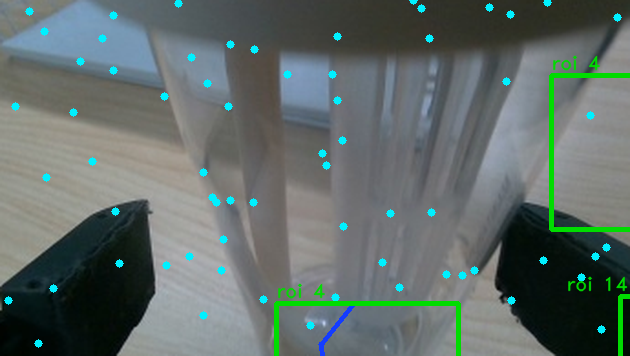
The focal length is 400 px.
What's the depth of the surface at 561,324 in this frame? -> ~0.078m
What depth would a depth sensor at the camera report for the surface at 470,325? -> ~0.167m
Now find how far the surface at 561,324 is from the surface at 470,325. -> ~0.096m
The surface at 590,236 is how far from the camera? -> ~0.077m
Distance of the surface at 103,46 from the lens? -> ~0.337m
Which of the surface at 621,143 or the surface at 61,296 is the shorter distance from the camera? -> the surface at 61,296
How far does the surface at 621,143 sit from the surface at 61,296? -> ~0.283m
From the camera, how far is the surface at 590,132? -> ~0.246m
